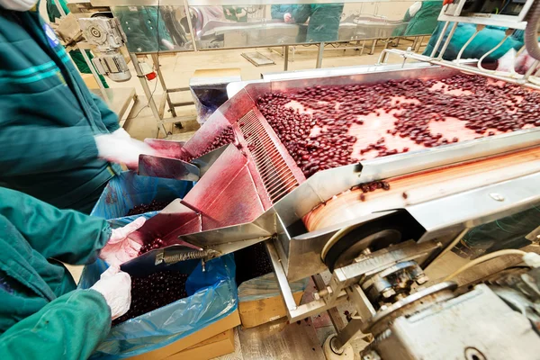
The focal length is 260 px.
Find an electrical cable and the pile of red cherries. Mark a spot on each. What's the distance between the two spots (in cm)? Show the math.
Electrical cable: pixel (483, 260), depth ≈ 56.8 cm
Pile of red cherries: pixel (154, 292), depth ≈ 79.4 cm
Difference across the image ≈ 84.4 cm
Depth difference = 79.4 - 56.8 = 22.6 cm
Distance = sqrt(difference across the image^2 + depth difference^2) = sqrt(84.4^2 + 22.6^2) = 87.4 cm
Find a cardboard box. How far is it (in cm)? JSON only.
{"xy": [265, 310], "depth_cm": 84.2}
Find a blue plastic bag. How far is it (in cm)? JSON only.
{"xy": [136, 196], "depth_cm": 107.0}
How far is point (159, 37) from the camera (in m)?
1.39
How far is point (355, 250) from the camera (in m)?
0.52
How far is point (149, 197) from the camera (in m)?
1.10
